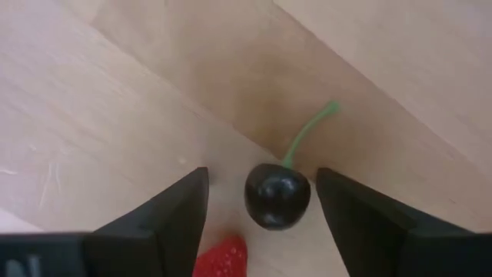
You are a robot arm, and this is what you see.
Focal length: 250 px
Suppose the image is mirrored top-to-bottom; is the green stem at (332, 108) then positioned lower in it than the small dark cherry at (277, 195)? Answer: Yes.
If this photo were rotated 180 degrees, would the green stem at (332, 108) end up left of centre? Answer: Yes.
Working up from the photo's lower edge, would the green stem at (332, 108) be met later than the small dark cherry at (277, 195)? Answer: Yes.
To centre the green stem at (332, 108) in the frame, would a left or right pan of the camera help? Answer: Right.
